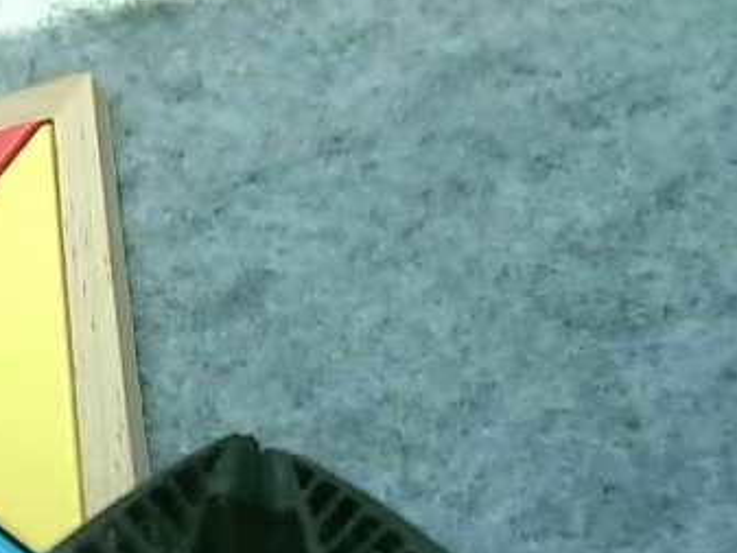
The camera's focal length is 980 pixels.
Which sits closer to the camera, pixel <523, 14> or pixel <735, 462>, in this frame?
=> pixel <735, 462>
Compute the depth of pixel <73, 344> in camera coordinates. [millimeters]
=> 178
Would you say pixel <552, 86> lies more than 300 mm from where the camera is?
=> No
